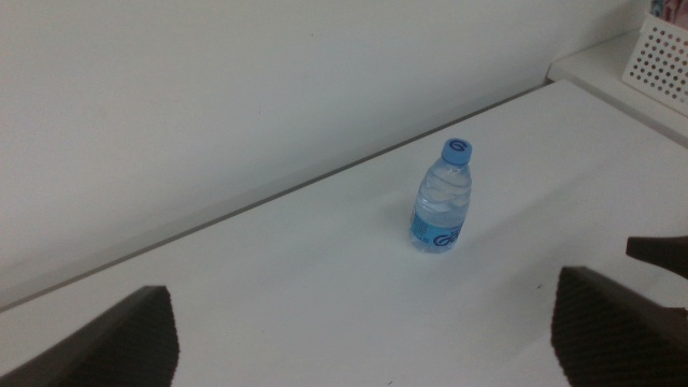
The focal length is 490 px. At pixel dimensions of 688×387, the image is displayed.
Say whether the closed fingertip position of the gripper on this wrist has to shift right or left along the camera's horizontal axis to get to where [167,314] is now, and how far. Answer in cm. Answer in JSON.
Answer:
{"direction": "left", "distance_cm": 4.0}

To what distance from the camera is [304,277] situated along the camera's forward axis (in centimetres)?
60.4

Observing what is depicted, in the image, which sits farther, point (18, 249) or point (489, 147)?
point (489, 147)

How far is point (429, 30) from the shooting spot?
0.726 meters

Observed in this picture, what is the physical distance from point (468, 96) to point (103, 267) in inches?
25.73

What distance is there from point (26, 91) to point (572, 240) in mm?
656

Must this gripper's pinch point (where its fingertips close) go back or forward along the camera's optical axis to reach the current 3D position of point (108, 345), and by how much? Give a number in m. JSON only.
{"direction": "back", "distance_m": 0.032}

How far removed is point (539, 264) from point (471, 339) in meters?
0.147

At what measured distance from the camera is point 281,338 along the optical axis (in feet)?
1.781

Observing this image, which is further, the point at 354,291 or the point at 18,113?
the point at 354,291

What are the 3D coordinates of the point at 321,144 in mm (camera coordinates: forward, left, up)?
(753, 41, 80)

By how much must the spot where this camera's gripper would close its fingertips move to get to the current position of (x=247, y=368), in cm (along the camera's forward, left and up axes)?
(39.6, 11.0, -15.3)

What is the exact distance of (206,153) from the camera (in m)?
0.640

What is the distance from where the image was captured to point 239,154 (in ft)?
2.207

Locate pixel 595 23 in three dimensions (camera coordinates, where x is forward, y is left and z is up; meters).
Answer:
(0.983, -0.495, 0.348)

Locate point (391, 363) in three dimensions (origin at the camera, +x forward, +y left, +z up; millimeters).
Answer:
(532, -47, -183)

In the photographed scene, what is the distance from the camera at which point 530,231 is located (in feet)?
2.178

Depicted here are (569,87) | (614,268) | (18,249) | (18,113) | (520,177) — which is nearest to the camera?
(18,113)

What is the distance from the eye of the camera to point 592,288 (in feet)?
0.338

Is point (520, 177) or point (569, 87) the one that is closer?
point (520, 177)

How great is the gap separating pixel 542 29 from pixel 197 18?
63.9 cm

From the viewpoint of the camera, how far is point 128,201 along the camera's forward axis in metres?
0.617

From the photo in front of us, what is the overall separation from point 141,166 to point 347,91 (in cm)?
30.1

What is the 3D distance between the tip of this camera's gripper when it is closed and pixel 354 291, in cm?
48.1

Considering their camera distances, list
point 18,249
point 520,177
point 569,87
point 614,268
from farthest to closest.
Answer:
point 569,87, point 520,177, point 614,268, point 18,249

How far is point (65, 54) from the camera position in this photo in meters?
0.466
